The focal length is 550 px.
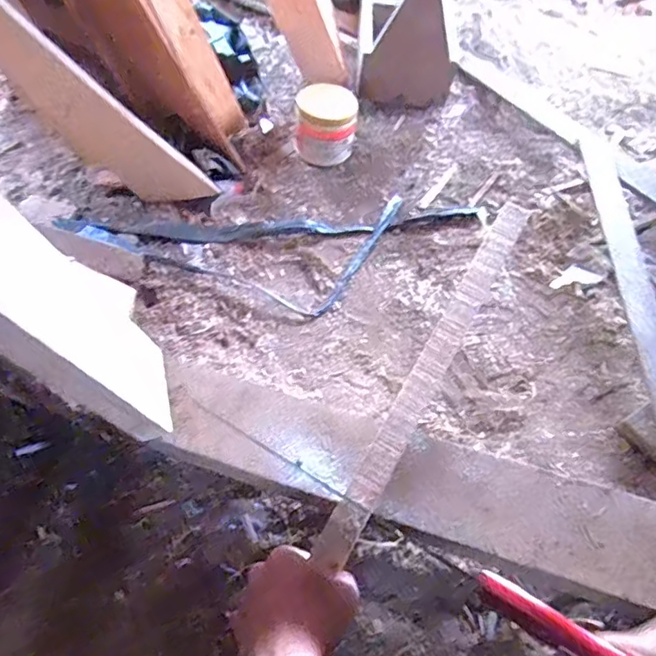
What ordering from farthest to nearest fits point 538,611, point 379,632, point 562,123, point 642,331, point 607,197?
point 562,123 → point 607,197 → point 642,331 → point 379,632 → point 538,611

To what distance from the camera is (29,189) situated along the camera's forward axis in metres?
0.878

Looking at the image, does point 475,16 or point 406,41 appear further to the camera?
point 475,16

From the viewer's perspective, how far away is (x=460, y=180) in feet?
3.091

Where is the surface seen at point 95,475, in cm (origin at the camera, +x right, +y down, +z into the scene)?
(-25.3, 16.1, 60.1)

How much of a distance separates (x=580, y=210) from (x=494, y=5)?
2.161 ft

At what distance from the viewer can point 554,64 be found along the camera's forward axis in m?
1.105

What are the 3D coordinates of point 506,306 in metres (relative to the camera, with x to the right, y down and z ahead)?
(0.258, -0.031, 0.795)

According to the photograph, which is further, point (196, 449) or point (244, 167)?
point (244, 167)

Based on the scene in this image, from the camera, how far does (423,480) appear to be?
0.510 metres

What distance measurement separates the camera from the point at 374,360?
738mm

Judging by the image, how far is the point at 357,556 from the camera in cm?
55.6

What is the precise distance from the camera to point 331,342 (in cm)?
74.5

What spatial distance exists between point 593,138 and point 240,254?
0.604 meters

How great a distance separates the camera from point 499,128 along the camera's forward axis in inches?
39.73

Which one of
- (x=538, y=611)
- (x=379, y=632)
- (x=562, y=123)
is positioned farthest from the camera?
(x=562, y=123)

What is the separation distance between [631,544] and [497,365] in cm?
29.7

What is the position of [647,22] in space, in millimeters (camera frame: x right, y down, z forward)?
(698, -668, 1207)

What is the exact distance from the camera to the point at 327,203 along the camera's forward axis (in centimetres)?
89.5

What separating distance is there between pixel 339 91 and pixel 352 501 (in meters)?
0.693

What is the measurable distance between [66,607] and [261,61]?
0.989 meters

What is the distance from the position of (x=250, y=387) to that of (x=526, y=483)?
11.13 inches

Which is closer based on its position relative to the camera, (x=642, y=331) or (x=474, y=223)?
(x=642, y=331)
